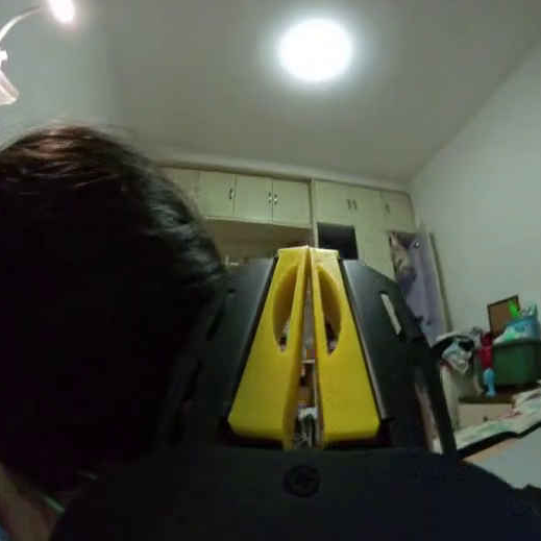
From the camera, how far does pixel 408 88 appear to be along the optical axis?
3.843 meters

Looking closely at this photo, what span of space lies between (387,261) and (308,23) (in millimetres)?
4181

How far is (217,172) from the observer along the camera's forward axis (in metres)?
5.426

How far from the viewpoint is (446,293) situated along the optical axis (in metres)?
4.815

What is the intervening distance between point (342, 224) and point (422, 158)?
2.283m

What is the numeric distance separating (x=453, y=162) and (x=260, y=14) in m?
4.204

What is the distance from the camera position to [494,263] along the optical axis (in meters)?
3.728

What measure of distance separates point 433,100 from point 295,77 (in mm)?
2325

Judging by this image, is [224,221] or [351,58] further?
[224,221]

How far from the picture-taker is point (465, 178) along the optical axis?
173.35 inches

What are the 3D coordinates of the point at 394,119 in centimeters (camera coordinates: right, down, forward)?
(211.7, -264.0, 449.0)

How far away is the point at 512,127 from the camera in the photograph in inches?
128.01

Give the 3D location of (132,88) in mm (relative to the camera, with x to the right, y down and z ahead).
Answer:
(-2264, -2849, 3975)

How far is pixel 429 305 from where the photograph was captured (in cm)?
527.3

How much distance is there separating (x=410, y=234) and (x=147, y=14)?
19.636ft

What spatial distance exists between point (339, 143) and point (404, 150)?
1.365 meters

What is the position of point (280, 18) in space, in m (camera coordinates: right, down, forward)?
(0.046, -3.208, 2.996)

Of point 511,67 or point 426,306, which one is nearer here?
point 511,67

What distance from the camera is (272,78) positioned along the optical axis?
154.77 inches

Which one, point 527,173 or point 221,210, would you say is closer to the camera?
point 527,173

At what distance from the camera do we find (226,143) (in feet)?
17.214
